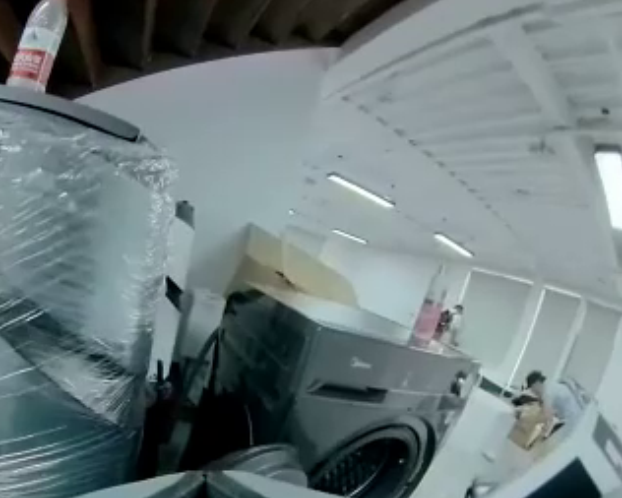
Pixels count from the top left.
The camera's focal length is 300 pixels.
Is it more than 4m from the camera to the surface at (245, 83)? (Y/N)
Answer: N.
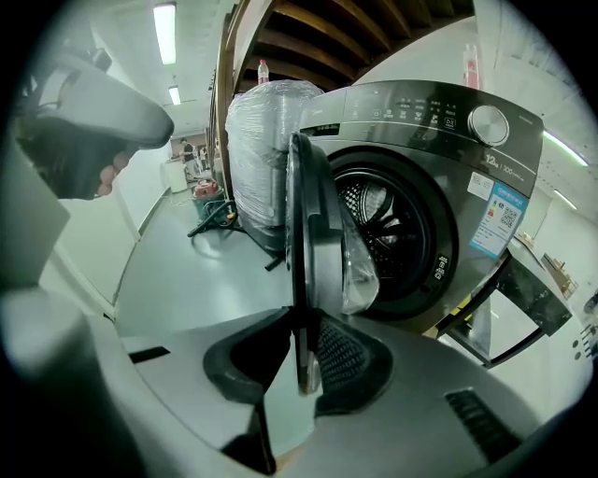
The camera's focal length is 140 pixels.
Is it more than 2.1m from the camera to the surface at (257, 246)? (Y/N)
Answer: N.
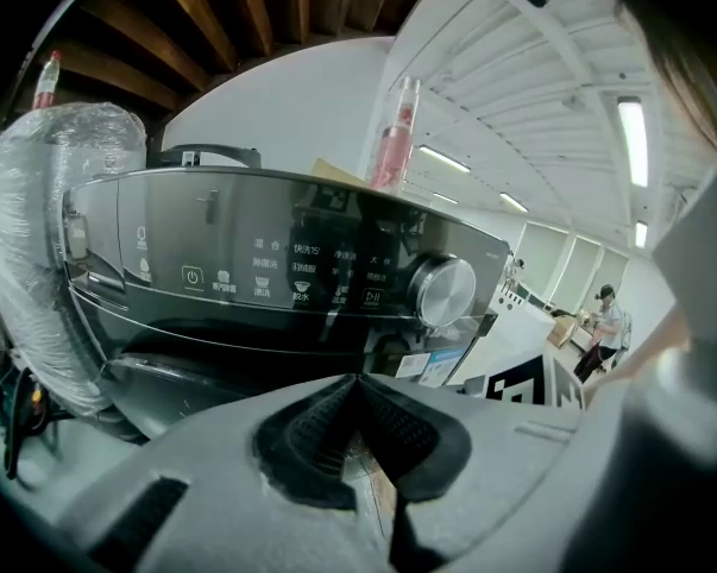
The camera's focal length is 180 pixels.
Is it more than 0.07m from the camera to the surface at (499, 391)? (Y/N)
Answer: Y.
